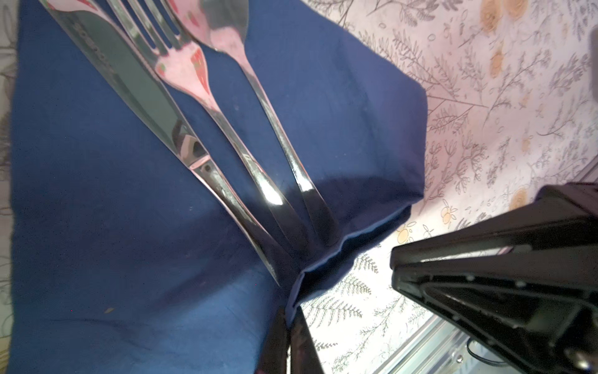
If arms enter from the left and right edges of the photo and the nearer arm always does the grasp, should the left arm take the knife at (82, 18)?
Yes.

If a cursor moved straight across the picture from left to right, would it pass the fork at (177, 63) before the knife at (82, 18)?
No.

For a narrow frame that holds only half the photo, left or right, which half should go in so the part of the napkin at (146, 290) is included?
Left.

